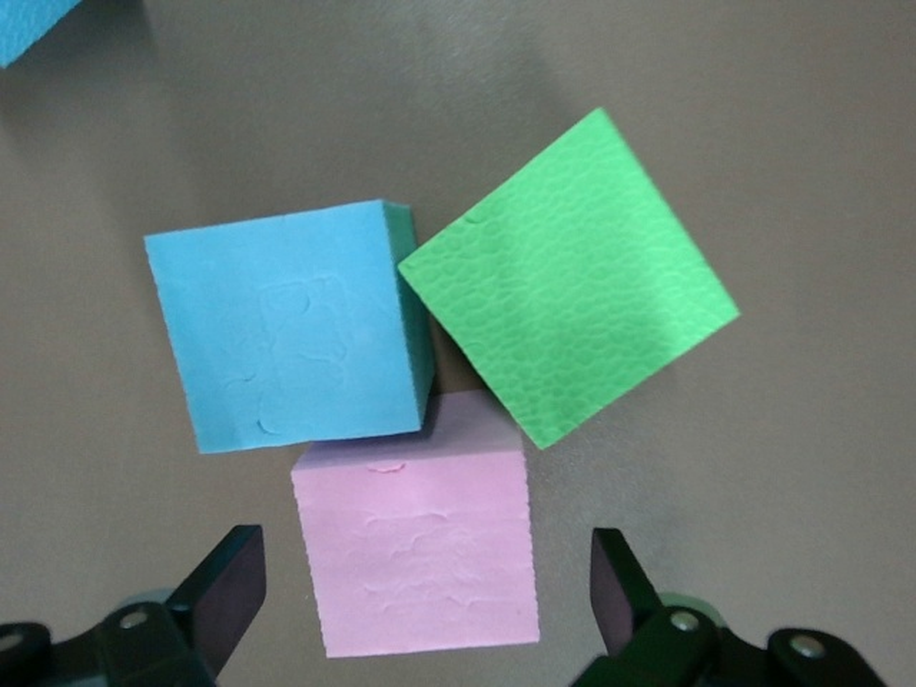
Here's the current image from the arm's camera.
### How wide is the green block at pixel column 570, row 285, for grasping purposes? Tell me briefly.
That'd be about 2.3 inches.

### Estimate the distance from the camera to the pale pink block at pixel column 418, row 525. Tell me briefly.
Maybe 6.0 inches.

### Now find how far the blue block at pixel column 296, row 325 is from the pale pink block at pixel column 418, row 525. Tell me briefly.
I get 2.5 inches.

### Tell me the distance from the viewpoint to the green block at pixel column 570, row 285. Tell me briefly.
5.3 inches from the camera.

